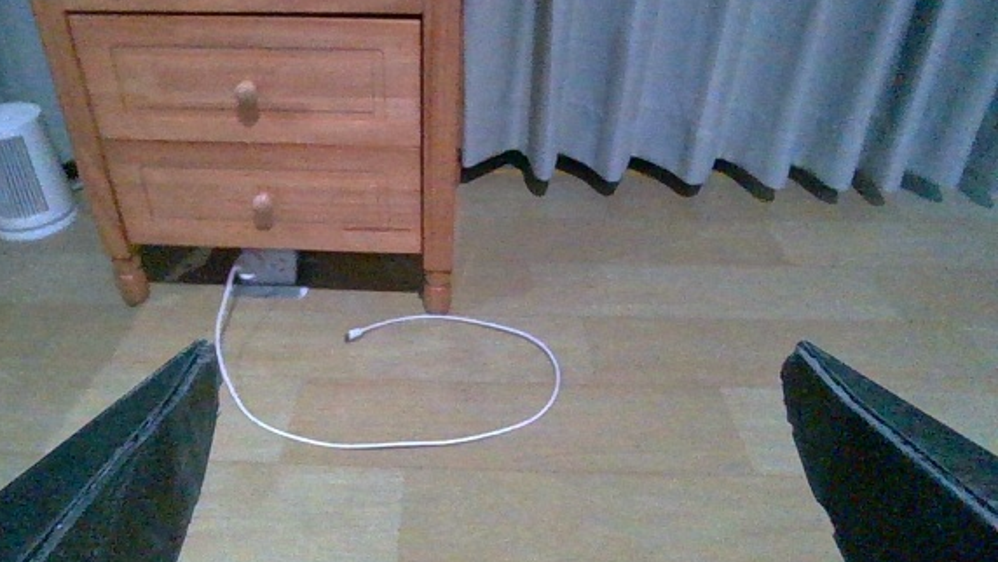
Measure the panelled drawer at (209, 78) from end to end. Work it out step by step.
Real size ~ 38.2 cm
Edges: (84, 75), (419, 83)
Size in pixels = sqrt((419 - 84)**2 + (83 - 75)**2) = 335 px
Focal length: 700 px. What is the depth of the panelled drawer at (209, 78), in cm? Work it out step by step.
Distance = focal length * real size / size in pixels = 700 * 38.2 / 335 = 79.8 cm
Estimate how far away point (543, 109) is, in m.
1.071
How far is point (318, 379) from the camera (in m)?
0.856
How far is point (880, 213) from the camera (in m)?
1.186
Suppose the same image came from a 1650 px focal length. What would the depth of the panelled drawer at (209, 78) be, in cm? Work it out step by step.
Distance = focal length * real size / size in pixels = 1650 * 38.2 / 335 = 188.1 cm
